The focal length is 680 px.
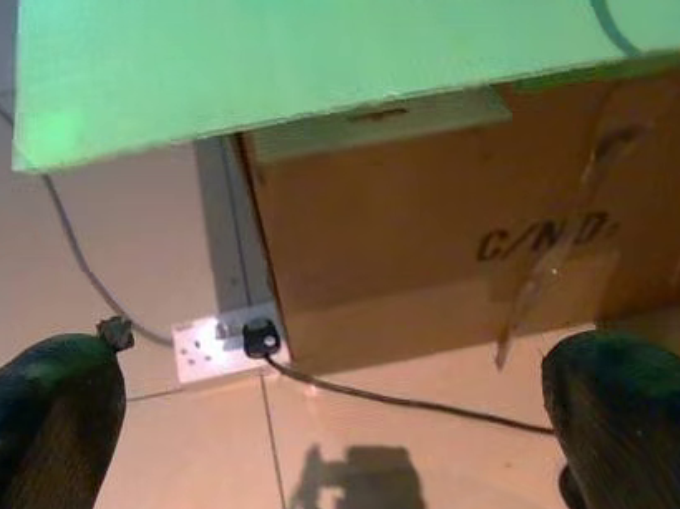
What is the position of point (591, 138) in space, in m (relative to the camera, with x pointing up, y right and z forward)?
(0.079, 0.172, 0.479)

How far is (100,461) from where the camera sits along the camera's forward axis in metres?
0.090

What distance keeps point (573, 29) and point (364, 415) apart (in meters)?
0.565

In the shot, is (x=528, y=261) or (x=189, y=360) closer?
(x=528, y=261)

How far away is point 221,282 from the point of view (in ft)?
2.764

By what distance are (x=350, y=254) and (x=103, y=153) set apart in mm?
319

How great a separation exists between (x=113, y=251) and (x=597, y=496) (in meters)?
0.837

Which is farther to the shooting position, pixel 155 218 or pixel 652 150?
pixel 155 218

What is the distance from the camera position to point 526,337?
816 millimetres

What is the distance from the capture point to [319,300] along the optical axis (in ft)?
2.044

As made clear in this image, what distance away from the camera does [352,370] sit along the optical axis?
2.615 feet

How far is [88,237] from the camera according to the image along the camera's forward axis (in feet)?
2.836

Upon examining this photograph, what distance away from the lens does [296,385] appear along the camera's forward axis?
78.8 centimetres

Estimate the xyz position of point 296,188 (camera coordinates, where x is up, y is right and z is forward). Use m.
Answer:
(0.045, -0.030, 0.463)

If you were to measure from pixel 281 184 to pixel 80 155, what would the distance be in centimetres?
21.6

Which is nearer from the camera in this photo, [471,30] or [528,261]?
[471,30]

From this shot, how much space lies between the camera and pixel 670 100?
457 millimetres

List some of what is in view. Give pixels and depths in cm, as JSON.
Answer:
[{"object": "power strip", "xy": [226, 345], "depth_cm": 79.0}, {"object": "cardboard box", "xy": [491, 216], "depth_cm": 54.3}]
